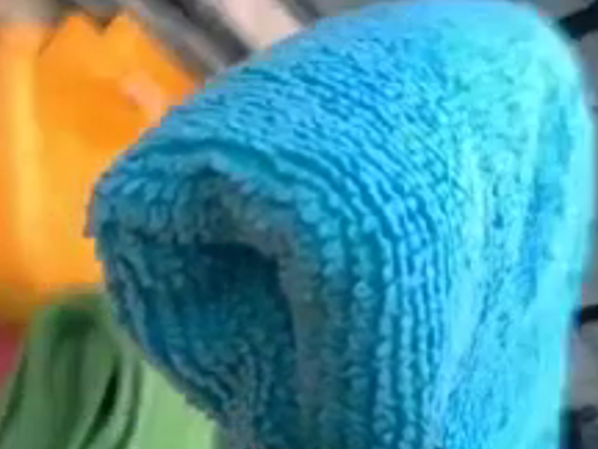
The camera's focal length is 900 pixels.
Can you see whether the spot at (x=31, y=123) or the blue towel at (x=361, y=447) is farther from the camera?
spot at (x=31, y=123)

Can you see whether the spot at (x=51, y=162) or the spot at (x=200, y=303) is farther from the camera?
spot at (x=51, y=162)

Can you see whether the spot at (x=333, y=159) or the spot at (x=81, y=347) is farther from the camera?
spot at (x=81, y=347)

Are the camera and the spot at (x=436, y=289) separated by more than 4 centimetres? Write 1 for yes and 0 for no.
1

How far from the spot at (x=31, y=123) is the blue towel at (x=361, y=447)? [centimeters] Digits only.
20.7

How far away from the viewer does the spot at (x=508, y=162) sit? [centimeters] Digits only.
10.4

